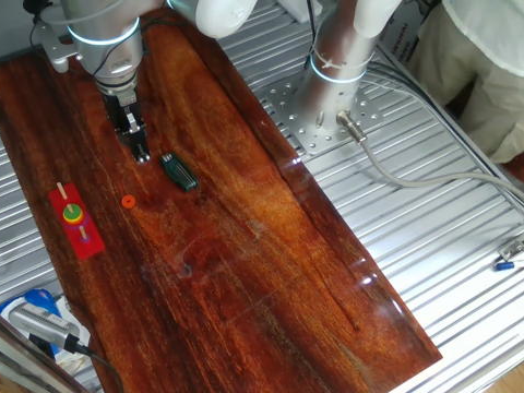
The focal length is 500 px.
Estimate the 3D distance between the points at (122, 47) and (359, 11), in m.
0.456
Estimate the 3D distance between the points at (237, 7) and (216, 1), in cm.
3.6
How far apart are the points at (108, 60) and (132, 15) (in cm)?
7.3
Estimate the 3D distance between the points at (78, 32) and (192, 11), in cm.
16.1
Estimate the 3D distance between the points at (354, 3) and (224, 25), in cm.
37.5
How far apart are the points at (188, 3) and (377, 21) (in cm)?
46.3
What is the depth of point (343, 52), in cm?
101.1
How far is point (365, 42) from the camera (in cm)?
98.3
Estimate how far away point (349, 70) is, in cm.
105.1
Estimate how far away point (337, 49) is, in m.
1.011
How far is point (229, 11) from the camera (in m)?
0.628
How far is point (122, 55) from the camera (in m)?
0.714
